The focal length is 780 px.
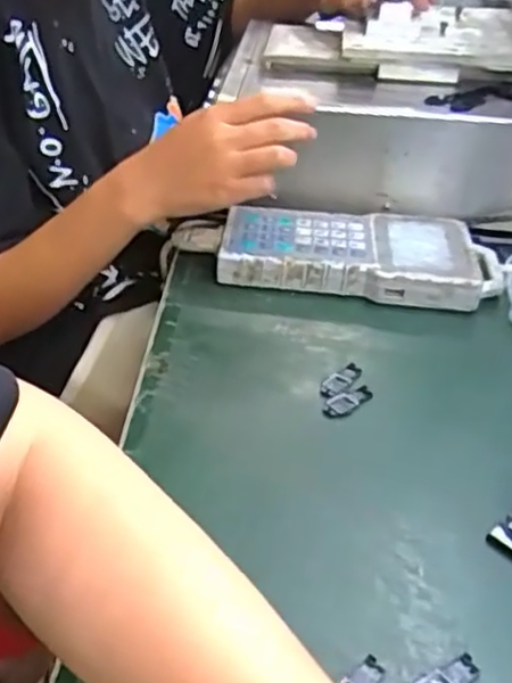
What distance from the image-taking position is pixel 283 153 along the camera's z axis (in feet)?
1.923

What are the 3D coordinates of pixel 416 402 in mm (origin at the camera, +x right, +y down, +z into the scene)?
(103, 39, 531)

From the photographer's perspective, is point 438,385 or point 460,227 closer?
point 438,385

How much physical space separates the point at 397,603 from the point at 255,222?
0.348 meters

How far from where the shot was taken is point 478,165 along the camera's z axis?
0.681 m

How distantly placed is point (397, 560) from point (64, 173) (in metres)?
0.493

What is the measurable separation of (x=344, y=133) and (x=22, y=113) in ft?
0.949

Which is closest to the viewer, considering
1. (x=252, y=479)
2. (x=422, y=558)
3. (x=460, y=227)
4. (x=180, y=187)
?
(x=422, y=558)

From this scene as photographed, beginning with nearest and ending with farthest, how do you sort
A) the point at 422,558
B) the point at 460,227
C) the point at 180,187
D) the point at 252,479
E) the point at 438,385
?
1. the point at 422,558
2. the point at 252,479
3. the point at 438,385
4. the point at 180,187
5. the point at 460,227

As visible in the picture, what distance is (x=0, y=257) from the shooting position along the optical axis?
0.666 meters

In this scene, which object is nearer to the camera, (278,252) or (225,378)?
(225,378)

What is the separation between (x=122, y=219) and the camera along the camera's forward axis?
0.619 m

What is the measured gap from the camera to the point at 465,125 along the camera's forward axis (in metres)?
0.655

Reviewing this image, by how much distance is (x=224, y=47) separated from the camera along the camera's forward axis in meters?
0.995

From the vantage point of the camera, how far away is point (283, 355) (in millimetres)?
567

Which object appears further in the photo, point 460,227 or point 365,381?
point 460,227

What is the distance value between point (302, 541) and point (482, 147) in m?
0.390

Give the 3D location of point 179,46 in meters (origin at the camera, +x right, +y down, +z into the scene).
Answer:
(-0.098, -0.376, 0.971)

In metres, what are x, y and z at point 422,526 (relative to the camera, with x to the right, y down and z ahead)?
(0.089, 0.100, 0.447)

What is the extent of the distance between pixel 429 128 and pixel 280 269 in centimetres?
17.8

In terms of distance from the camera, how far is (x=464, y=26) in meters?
0.759

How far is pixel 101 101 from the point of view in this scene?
0.772 metres

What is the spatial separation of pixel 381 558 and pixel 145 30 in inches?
25.73
